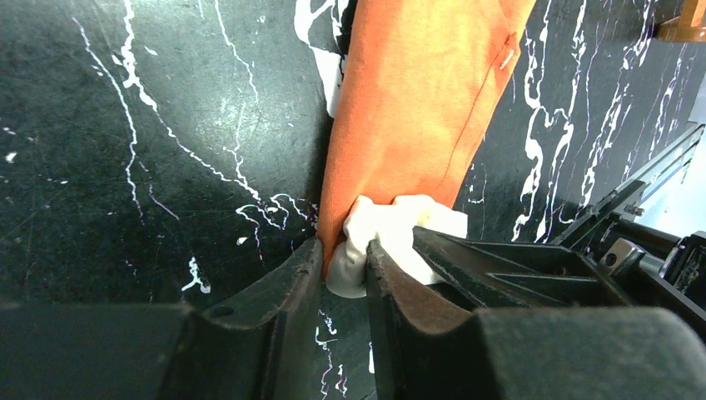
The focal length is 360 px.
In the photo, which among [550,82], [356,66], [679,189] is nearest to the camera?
[356,66]

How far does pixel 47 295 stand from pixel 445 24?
16.2 centimetres

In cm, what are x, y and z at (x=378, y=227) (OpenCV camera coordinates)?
(1.3, 0.9, 14.3)

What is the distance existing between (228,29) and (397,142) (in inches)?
2.99

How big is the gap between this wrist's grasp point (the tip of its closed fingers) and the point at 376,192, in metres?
0.027

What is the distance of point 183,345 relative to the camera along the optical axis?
0.121 feet

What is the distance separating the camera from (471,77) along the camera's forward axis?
0.160m

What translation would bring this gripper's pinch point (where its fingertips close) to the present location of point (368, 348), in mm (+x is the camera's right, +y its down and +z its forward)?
(15, 64, 52)

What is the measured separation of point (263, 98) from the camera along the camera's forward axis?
0.116m

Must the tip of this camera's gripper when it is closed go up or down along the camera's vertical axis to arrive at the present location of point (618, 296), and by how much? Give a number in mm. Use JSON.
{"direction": "down", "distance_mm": 19}

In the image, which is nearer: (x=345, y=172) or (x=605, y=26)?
(x=345, y=172)

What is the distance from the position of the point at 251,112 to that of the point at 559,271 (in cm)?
15.4

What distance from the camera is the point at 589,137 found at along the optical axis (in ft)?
0.942

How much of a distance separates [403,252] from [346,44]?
8.3 centimetres

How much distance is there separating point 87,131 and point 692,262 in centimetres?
42.9

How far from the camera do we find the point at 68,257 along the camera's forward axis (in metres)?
0.098

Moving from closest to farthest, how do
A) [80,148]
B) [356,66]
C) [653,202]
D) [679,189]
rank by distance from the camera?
[80,148] → [356,66] → [653,202] → [679,189]

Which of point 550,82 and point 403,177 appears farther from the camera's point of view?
point 550,82

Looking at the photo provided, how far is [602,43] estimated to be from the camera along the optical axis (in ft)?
0.801

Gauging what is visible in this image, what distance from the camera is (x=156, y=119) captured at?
3.93 inches

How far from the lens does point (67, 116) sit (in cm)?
8.8

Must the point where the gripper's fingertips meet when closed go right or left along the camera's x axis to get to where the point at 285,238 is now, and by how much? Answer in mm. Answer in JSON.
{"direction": "left", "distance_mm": 21}

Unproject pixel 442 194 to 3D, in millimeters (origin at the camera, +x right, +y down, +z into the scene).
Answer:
(47, -4, 177)

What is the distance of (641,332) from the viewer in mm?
32

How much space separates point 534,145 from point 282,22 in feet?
0.626

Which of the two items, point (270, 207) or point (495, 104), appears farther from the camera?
point (495, 104)

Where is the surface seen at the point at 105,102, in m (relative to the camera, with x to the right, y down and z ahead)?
(-0.062, -0.026, 0.091)
